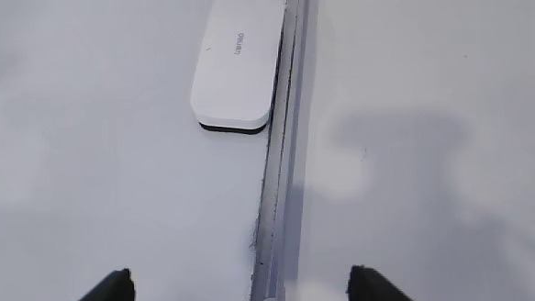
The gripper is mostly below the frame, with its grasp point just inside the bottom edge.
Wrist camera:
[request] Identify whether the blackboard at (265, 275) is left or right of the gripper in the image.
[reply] right
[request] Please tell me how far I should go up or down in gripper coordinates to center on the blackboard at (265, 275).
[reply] down: 0.090 m
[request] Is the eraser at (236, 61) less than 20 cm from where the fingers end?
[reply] no
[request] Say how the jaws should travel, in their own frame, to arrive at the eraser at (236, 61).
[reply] right: 0.003 m, up: 0.030 m, forward: 0.260 m
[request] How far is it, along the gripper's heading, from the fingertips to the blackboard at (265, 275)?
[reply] 0.146 m
